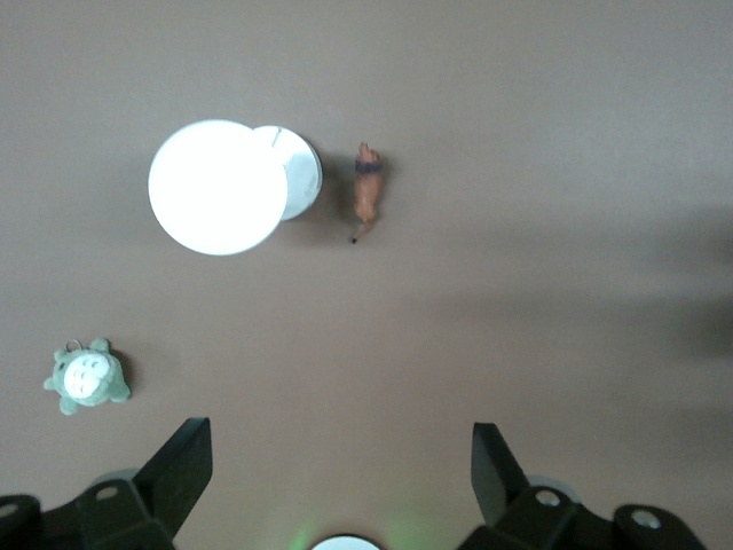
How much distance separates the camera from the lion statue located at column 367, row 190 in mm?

~543 mm

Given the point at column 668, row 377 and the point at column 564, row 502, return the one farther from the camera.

the point at column 668, row 377

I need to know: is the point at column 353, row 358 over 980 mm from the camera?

no

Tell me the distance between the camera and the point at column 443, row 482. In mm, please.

~689 mm

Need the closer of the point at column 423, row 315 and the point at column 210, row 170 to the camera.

the point at column 210, row 170

